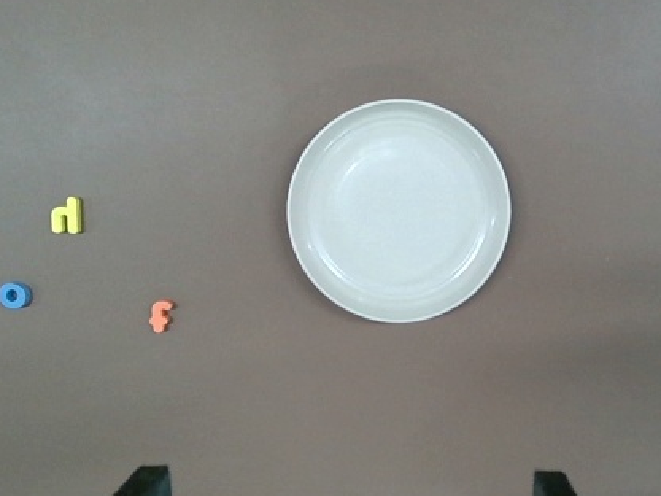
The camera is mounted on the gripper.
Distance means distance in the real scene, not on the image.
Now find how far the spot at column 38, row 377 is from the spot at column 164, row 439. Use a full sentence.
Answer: A string stretched from the spot at column 164, row 439 to the spot at column 38, row 377 would measure 13.4 cm.
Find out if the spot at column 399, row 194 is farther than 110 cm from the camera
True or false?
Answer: False
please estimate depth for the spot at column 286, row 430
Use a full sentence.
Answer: Relative to the camera, the spot at column 286, row 430 sits at a depth of 60.8 cm.
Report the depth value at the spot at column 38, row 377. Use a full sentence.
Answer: The spot at column 38, row 377 has a depth from the camera of 62.4 cm.
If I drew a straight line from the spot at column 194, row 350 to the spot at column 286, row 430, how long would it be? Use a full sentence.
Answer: From the spot at column 194, row 350 to the spot at column 286, row 430 it is 11.8 cm.
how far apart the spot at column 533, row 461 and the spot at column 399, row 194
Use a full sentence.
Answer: The distance from the spot at column 533, row 461 to the spot at column 399, row 194 is 29.7 cm.
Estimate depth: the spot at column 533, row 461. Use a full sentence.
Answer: Measured from the camera, the spot at column 533, row 461 is 58.9 cm away.
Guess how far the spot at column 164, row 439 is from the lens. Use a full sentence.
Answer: Measured from the camera, the spot at column 164, row 439 is 62.1 cm away.
